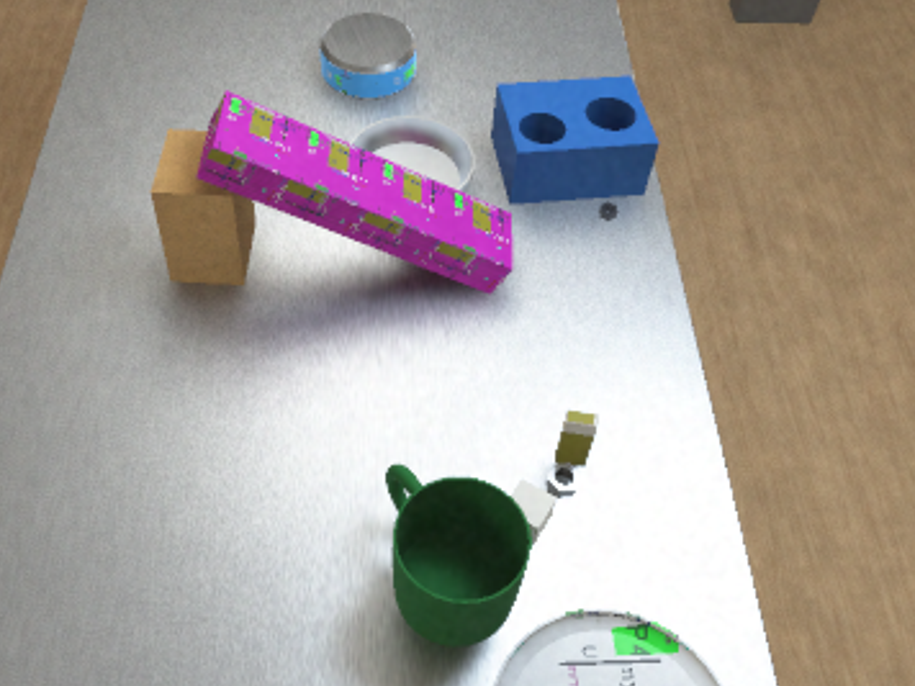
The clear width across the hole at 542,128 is 3.7cm.
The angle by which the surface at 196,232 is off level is 90°.
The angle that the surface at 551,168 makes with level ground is 90°.
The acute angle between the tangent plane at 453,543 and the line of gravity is 89°.
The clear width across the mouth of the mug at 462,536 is 7.4cm.
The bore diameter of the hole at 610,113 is 4.1cm.
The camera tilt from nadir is 37°.
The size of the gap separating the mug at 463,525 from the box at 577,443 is 7.3cm.
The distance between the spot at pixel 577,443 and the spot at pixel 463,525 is 9.0cm.
